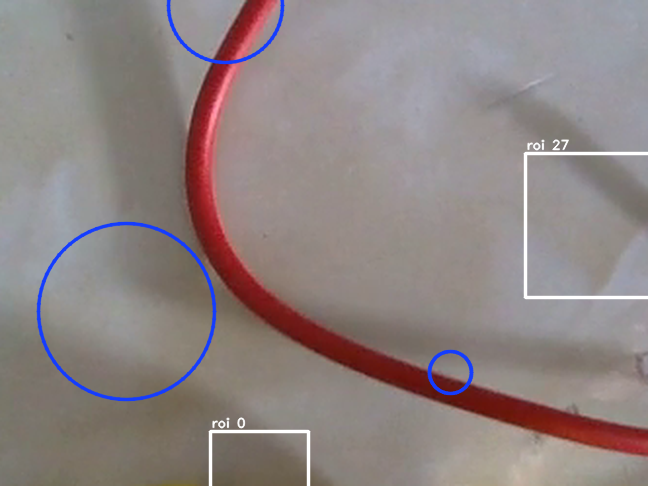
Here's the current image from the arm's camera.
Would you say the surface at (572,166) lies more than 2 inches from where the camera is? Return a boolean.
True
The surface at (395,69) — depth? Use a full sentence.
The depth of the surface at (395,69) is 3.9 inches.
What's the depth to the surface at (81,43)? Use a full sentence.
The picture puts the surface at (81,43) at a depth of 3.7 inches.
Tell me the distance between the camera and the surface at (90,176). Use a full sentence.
The range from the camera to the surface at (90,176) is 3.7 inches.
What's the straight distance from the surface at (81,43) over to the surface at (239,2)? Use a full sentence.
The real-world distance between the surface at (81,43) and the surface at (239,2) is approximately 0.8 inches.
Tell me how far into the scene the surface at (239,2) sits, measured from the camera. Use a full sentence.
The range from the camera to the surface at (239,2) is 3.8 inches.
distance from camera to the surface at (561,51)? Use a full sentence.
In camera coordinates, the surface at (561,51) has a depth of 4.0 inches.
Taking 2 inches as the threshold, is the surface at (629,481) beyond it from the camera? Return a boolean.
True
